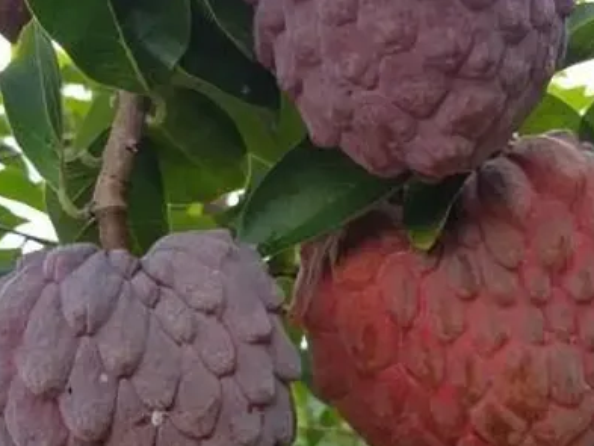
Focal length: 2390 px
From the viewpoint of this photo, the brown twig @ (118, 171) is 66.9 cm away.
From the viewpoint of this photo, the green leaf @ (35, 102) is 70.8 cm away.
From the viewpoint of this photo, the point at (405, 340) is 66.6 cm away.
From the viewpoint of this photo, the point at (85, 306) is 62.0 cm away.
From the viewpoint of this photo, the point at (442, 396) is 66.5 cm away.
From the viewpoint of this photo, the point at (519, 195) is 66.9 cm away.
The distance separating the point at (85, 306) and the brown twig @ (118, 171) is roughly 6.2 cm.
